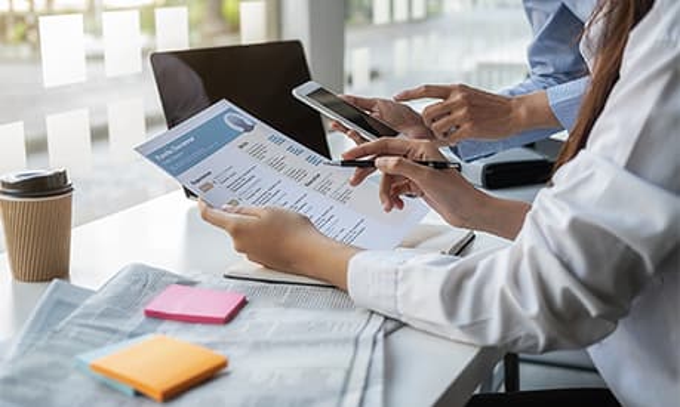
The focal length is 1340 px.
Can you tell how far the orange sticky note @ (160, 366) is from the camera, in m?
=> Approx. 1.07 m
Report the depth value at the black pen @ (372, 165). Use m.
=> Approx. 1.31 m
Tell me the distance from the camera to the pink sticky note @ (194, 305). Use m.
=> Approx. 1.19 m
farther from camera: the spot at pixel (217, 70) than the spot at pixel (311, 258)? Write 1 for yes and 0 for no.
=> 1
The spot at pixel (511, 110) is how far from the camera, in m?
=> Approx. 1.55 m
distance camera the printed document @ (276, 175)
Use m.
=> Approx. 1.37 m
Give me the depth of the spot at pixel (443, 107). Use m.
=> Approx. 1.52 m
